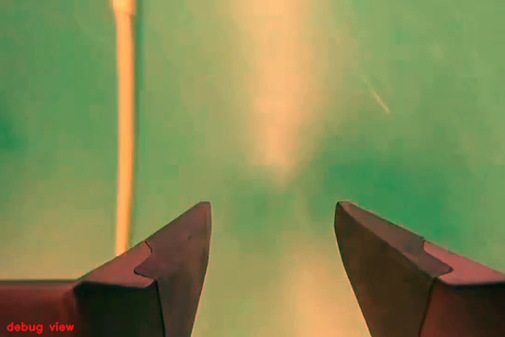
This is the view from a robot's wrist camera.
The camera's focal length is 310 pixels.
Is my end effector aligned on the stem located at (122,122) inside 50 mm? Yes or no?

no

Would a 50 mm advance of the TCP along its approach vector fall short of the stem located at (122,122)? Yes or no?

yes

